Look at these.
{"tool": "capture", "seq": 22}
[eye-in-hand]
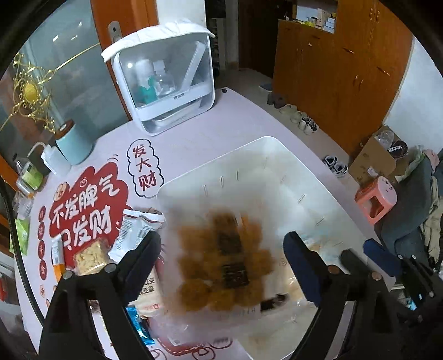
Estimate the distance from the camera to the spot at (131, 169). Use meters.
0.41 m
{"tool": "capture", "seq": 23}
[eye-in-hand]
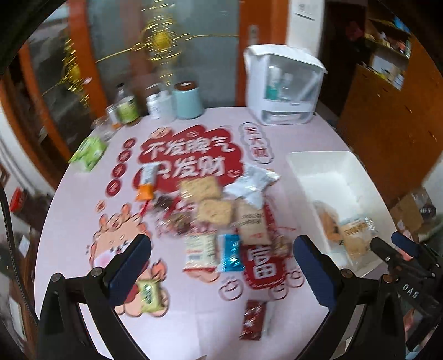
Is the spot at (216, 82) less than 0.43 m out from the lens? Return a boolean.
false
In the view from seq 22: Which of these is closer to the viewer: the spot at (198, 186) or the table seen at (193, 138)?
the spot at (198, 186)
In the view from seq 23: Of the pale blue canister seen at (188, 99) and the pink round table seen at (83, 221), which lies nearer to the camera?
the pink round table
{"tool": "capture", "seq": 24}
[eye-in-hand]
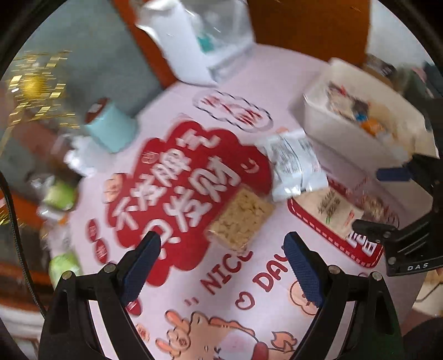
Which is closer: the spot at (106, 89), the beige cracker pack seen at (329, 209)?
the beige cracker pack seen at (329, 209)
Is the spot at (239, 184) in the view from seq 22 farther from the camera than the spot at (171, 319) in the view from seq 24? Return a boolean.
true
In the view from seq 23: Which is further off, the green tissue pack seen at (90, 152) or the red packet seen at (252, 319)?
the green tissue pack
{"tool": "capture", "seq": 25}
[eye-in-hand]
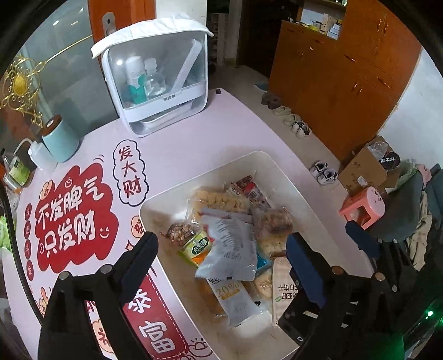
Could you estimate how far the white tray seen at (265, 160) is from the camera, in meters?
0.31 m
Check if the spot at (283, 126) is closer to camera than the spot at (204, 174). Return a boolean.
false
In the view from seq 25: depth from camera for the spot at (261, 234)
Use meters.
0.29 m
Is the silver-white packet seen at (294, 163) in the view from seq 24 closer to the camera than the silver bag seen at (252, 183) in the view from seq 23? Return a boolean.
true
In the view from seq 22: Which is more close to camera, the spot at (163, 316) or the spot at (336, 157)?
the spot at (163, 316)
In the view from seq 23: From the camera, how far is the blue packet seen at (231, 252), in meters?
0.31 m
